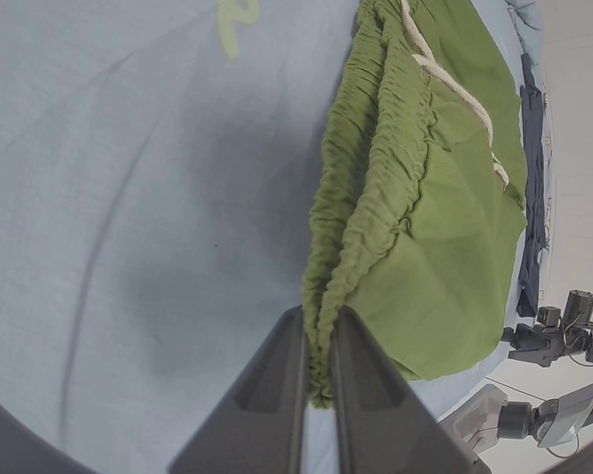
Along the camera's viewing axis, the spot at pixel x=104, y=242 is 8.1 cm out.
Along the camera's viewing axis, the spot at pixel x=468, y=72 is 16.3 cm out.
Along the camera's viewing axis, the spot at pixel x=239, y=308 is 11.4 cm out.
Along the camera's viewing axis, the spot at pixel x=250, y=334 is 11.9 cm out.
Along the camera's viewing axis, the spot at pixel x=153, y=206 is 8.8 cm out.
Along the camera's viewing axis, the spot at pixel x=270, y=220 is 11.6 cm out.
